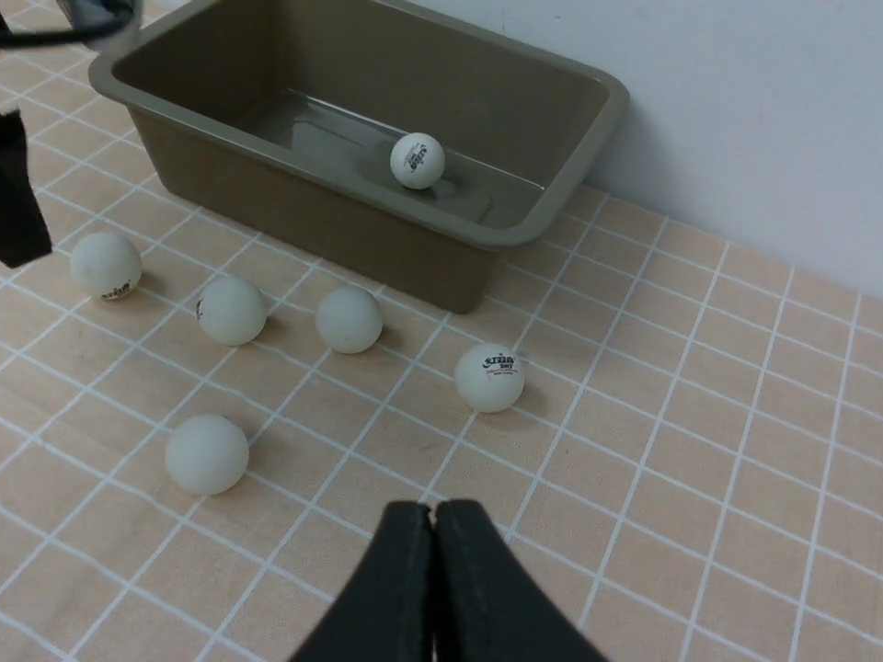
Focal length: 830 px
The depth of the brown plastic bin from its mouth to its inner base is 3.5 inches.
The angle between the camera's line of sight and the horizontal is 45 degrees.
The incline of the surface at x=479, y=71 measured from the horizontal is 82 degrees.
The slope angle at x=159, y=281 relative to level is 0 degrees.
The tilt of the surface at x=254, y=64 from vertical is 11 degrees.
